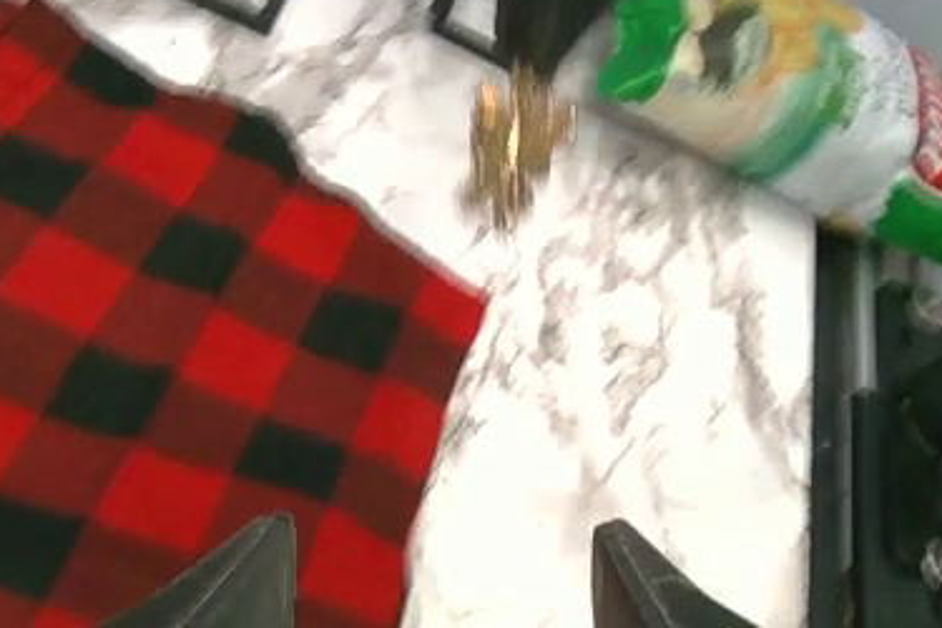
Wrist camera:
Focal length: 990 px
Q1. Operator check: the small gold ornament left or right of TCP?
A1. Right

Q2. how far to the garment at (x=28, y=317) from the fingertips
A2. 298 millimeters

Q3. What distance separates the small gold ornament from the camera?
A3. 188 millimeters

